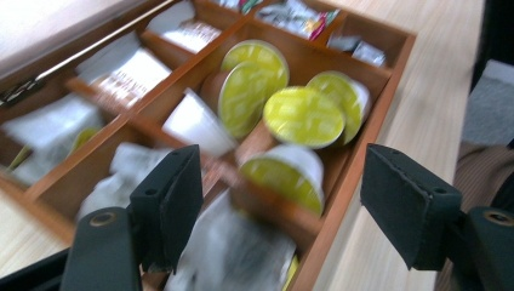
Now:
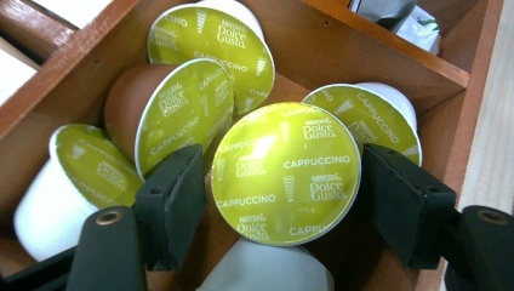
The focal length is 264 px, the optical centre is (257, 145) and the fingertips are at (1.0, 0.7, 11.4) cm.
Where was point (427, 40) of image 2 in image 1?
[370, 58]
